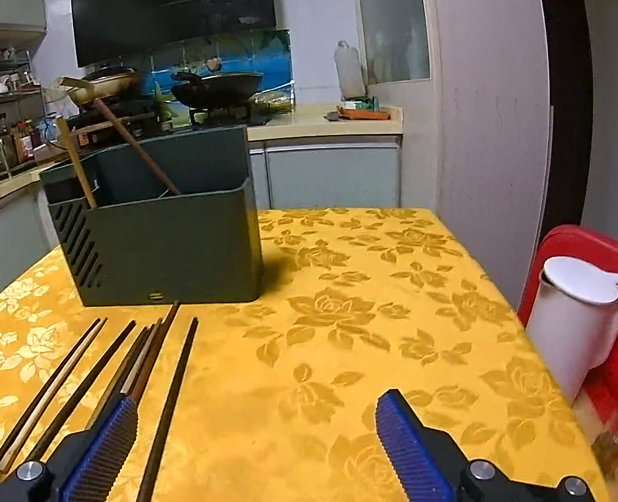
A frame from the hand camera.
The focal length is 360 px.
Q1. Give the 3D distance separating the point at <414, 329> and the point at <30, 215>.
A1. About 124.3 cm.

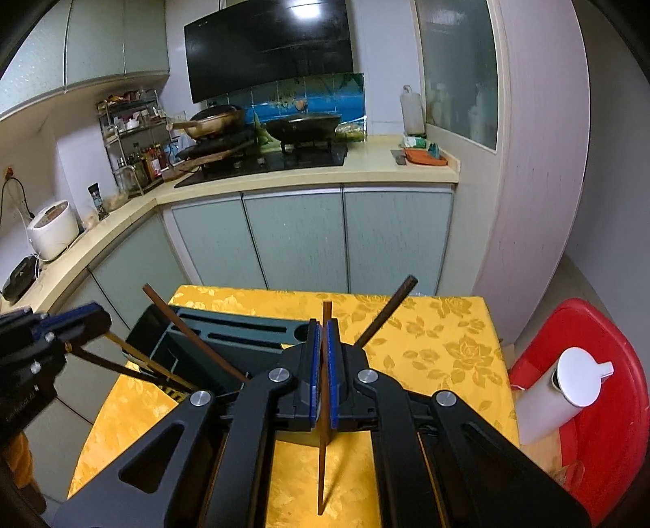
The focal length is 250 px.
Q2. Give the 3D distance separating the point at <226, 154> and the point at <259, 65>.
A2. About 51.2 cm.

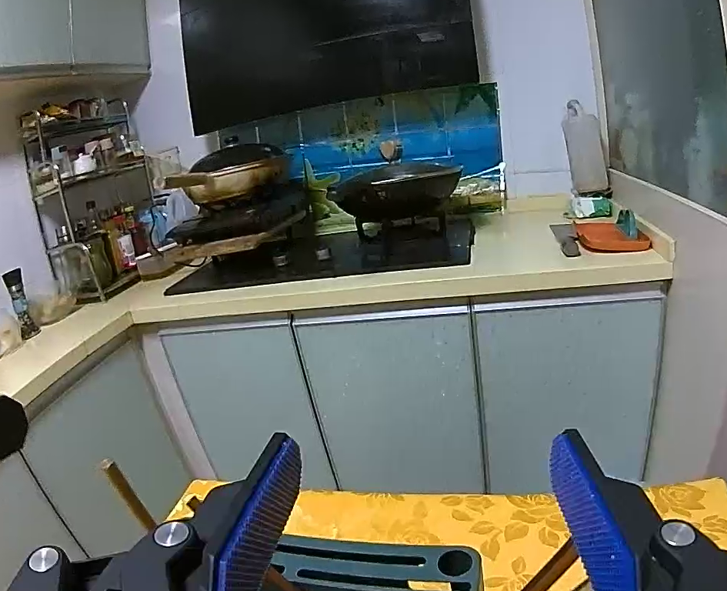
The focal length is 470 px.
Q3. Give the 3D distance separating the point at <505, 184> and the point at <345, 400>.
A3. About 77.7 cm.

